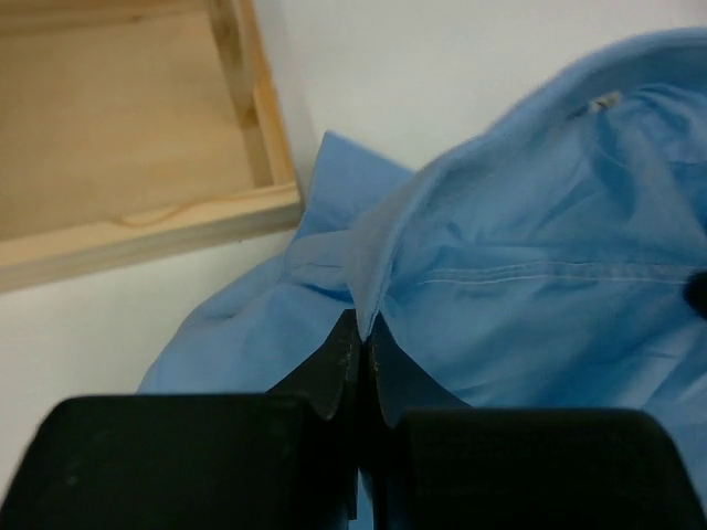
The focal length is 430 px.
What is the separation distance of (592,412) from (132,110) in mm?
409

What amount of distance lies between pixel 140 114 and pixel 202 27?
3.98 inches

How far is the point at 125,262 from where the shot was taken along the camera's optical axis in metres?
0.319

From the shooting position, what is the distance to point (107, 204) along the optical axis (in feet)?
1.096

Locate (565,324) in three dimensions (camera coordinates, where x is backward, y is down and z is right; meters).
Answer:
(-0.213, 0.029, 0.102)

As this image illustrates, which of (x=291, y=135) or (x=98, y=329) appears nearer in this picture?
(x=98, y=329)

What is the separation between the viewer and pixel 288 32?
397mm

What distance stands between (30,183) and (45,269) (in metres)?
0.086

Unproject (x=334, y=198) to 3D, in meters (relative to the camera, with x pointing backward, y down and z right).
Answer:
(-0.330, -0.052, -0.019)

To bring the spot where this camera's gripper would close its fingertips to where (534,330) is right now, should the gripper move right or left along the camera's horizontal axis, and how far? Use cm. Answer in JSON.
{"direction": "right", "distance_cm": 8.6}

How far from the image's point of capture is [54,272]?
11.92 inches

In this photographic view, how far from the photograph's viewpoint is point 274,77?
383mm

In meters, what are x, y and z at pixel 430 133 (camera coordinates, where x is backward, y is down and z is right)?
(-0.383, -0.118, 0.063)

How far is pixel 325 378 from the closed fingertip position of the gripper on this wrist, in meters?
0.061

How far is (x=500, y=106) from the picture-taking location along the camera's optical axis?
39.7 cm

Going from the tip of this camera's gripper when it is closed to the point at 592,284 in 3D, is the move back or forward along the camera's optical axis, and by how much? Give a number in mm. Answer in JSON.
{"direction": "forward", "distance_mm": 61}

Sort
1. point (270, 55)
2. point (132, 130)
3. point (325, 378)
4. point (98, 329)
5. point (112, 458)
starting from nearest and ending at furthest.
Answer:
point (112, 458)
point (325, 378)
point (98, 329)
point (132, 130)
point (270, 55)

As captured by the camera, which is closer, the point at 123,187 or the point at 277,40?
the point at 123,187

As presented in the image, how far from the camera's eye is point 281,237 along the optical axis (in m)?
0.345

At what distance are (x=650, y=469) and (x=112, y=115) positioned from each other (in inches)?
16.45

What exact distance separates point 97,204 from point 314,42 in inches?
9.29

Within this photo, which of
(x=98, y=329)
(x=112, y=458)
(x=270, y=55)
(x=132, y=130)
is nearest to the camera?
(x=112, y=458)

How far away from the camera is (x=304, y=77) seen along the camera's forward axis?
15.18 inches

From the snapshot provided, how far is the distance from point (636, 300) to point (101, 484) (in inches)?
9.17

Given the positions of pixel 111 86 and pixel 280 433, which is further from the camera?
pixel 111 86

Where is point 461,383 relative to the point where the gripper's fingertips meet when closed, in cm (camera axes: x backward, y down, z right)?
(-6.1, 3.9, 4.9)

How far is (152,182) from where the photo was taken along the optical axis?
342 millimetres
